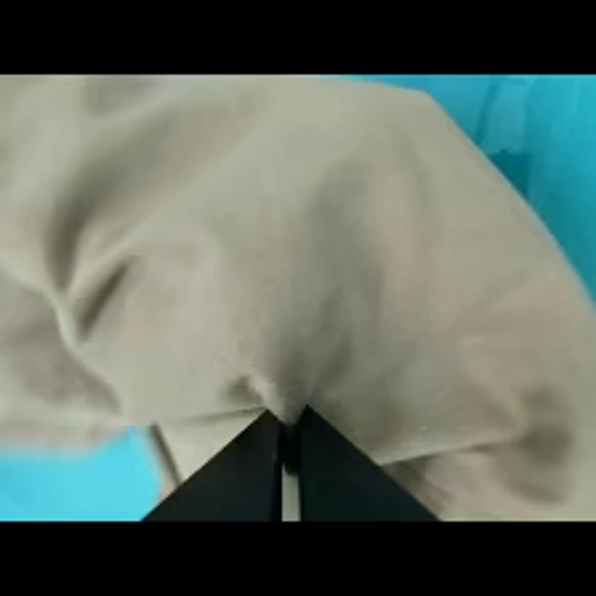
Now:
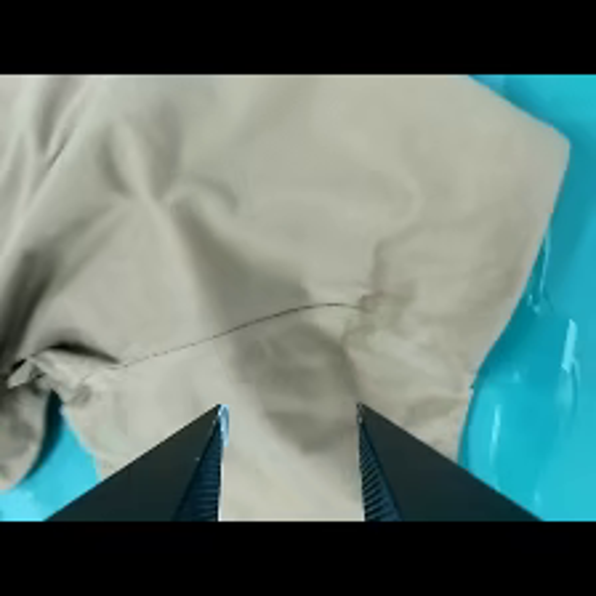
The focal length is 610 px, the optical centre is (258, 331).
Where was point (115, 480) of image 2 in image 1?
on the gripper
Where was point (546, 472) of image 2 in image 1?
out of view
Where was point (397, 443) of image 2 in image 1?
on the gripper
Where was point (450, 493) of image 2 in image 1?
on the gripper
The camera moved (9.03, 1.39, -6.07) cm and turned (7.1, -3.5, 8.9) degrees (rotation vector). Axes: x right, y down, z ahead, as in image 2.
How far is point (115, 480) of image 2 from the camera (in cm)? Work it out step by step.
In image 1: it moves with the camera, so can't triangulate
Depth by eye ~ 12.1 cm
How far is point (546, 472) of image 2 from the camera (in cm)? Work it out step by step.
In image 1: out of view, so can't triangulate
Depth by eye ~ 27.4 cm
